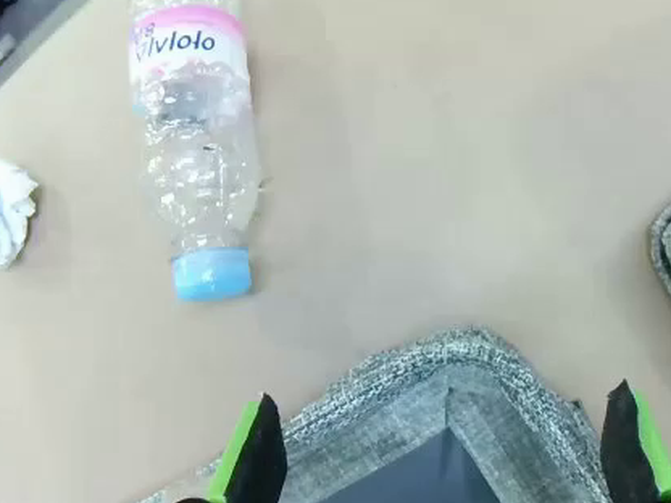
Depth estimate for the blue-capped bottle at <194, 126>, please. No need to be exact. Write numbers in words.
nine inches
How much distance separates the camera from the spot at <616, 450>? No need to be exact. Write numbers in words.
five inches
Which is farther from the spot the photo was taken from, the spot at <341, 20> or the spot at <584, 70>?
the spot at <341, 20>
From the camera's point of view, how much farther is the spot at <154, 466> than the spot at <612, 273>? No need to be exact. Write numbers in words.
two inches
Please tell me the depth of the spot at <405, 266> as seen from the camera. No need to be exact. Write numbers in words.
ten inches
